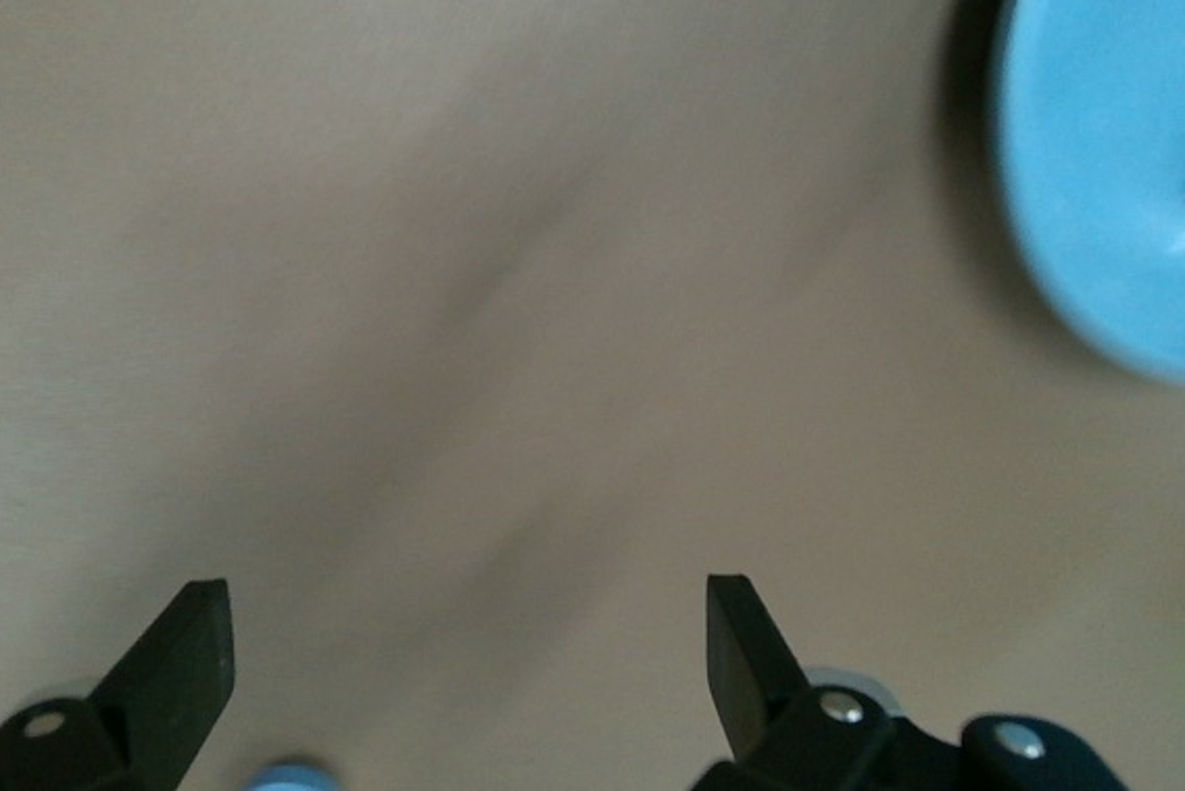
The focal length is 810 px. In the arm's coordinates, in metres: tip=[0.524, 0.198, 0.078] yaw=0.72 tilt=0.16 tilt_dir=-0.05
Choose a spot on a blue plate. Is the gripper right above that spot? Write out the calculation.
Blue plate: at (1090, 76)
Going straight down, the gripper lands at: (450, 434)
Gap right in the image ≈ 0.197 m
Gap up in the image ≈ 0.102 m
Image right, in the arm's axes = (cos(yaw), sin(yaw)) = (cos(0.72), sin(0.72)) = (0.752, 0.659)
Image up, in the arm's axes = (-sin(yaw), cos(yaw)) = (-0.659, 0.752)
Move = gap right * image right + gap up * image up = 0.197 * (0.752, 0.659) + 0.102 * (-0.659, 0.752) = (0.081, 0.207) m
New position = tip + move = (0.524, 0.198) + (0.081, 0.207) = (0.605, 0.405) m
Distance to move = sqrt(0.081^2 + 0.207^2) = 0.222 m
Lined up (within 0.02 m)? 0.222 >= 0.02, so no
